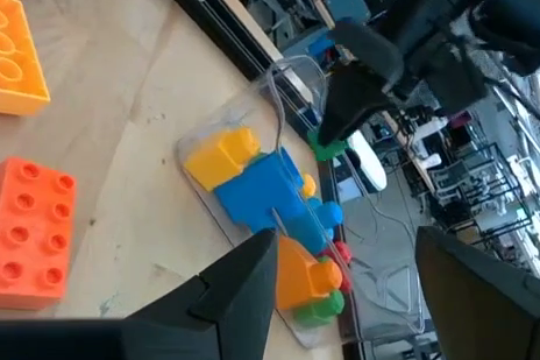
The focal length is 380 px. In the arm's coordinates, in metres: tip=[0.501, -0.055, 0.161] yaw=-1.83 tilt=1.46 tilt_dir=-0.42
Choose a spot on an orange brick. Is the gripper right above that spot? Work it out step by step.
Orange brick: pixel (21, 232)
Going straight down, the gripper lands: below the picture
Error right in the picture ≈ -0.049 m
Error up in the picture ≈ 0.042 m
Picture right, in the arm's axes = (cos(yaw), sin(yaw)) = (cos(-1.83), sin(-1.83)) = (-0.256, -0.967)
Picture up, in the arm's axes = (-sin(yaw), cos(yaw)) = (0.967, -0.256)
Move = error right × picture right + error up × picture up = -0.049 × (-0.256, -0.967) + 0.042 × (0.967, -0.256) = (0.053, 0.037) m
Goal = tip + move = (0.501, -0.055) + (0.053, 0.037) = (0.554, -0.018) m
Length of the move = √(0.053² + 0.037²) = 0.065 m
Lined up (within 0.02 m)? 0.065 ≥ 0.02, so no
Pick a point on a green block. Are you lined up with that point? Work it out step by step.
Green block: pixel (315, 313)
Going straight down, the gripper lands: below the picture
Error right in the picture ≈ 0.173 m
Error up in the picture ≈ 0.142 m
Picture right, in the arm's axes = (cos(yaw), sin(yaw)) = (cos(-1.83), sin(-1.83)) = (-0.256, -0.967)
Picture up, in the arm's axes = (-sin(yaw), cos(yaw)) = (0.967, -0.256)
Move = error right × picture right + error up × picture up = 0.173 × (-0.256, -0.967) + 0.142 × (0.967, -0.256) = (0.093, -0.204) m
Goal = tip + move = (0.501, -0.055) + (0.093, -0.204) = (0.594, -0.259) m
Length of the move = √(0.093² + (-0.204)²) = 0.224 m
Lined up (within 0.02 m)? 0.224 ≥ 0.02, so no
